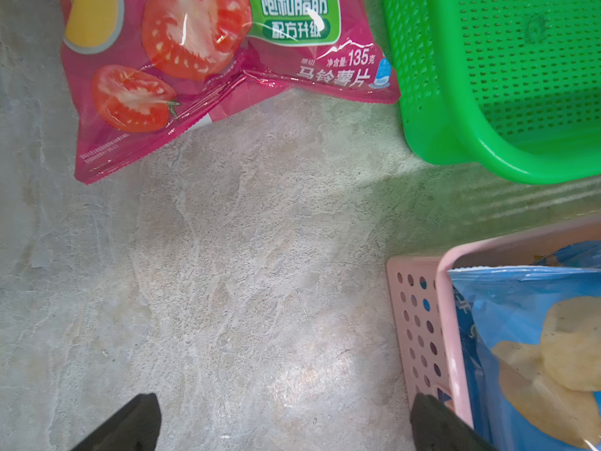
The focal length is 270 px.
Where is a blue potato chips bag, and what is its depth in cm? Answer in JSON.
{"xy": [506, 307], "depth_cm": 14.7}
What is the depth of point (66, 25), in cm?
13.4
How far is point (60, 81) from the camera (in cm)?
19.8
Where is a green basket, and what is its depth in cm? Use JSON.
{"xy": [544, 82], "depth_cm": 27.2}
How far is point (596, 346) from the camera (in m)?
0.129
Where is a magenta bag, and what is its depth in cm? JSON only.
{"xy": [173, 58], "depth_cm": 13.5}
